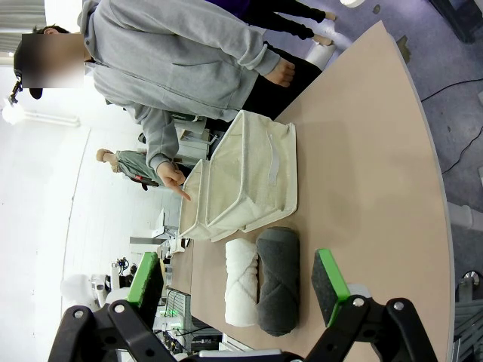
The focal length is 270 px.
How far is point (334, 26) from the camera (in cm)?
186.3
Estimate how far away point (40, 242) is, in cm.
410.1
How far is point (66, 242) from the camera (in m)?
4.411
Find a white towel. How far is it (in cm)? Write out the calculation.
Location: (241, 295)
Edges: (226, 282), (257, 283)
Apparent size = sqrt((257 - 226)^2 + (283 - 282)^2) = 31 px
Actual size: about 7.5 cm
Distance from the camera = focal length * actual size / apparent size = 270 * 7.5 / 31 = 65.3 cm
